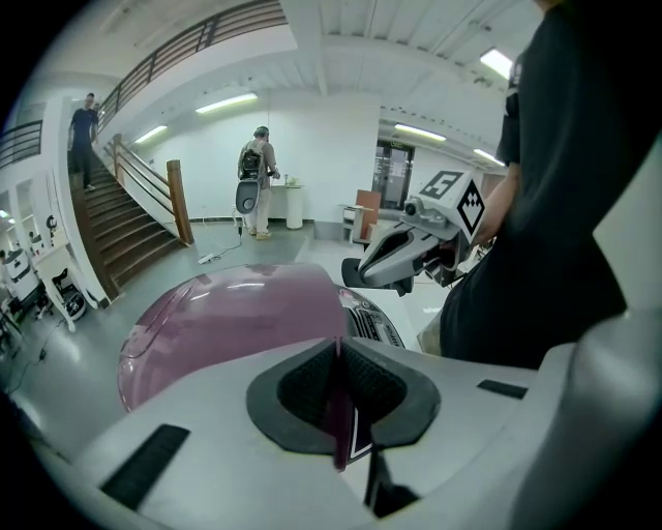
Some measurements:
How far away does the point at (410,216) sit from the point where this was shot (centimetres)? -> Depth: 21.0 cm.
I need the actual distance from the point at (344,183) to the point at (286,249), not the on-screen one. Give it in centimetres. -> ~165.5 cm
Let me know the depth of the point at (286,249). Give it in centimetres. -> The camera is 200.1 cm from the point at (286,249).
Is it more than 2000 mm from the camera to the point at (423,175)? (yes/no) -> yes
